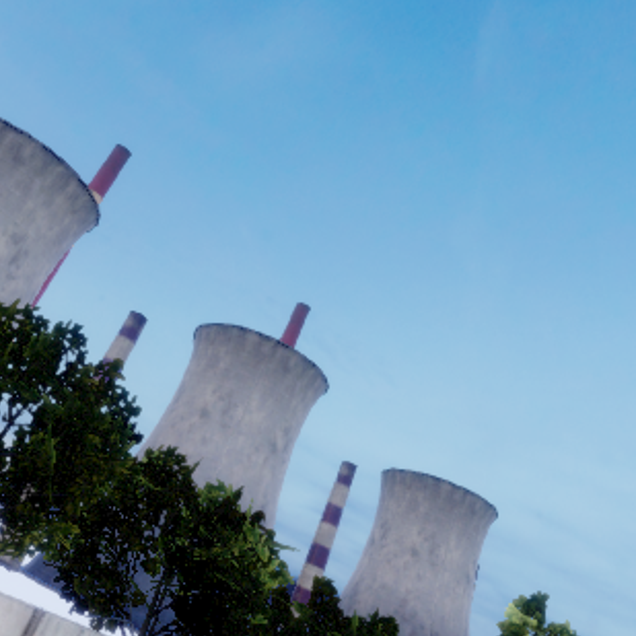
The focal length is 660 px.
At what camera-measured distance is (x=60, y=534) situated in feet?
49.8

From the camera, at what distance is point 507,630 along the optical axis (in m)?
28.5

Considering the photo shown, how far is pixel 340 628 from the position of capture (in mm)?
23369

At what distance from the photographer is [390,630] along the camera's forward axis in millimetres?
23160

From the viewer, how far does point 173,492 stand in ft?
70.2

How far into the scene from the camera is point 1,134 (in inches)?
2981

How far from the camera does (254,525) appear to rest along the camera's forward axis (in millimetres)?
20870

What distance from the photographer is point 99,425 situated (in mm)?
16687

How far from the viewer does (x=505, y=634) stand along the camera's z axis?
93.2 ft
